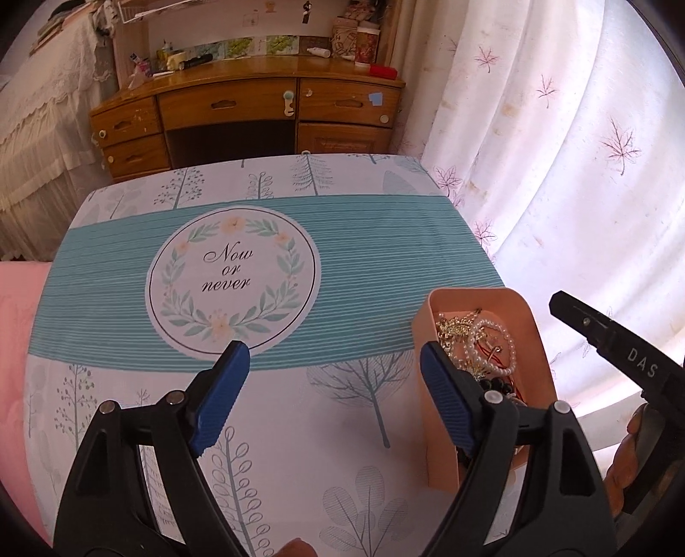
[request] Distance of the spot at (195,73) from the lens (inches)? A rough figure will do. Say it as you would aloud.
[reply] twenty-seven inches
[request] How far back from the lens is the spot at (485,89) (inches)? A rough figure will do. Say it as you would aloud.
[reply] seventeen inches
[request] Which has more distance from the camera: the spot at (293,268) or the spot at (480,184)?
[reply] the spot at (480,184)
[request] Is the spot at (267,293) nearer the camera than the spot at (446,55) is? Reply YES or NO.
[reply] YES
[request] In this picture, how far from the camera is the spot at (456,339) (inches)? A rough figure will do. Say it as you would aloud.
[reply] ten inches
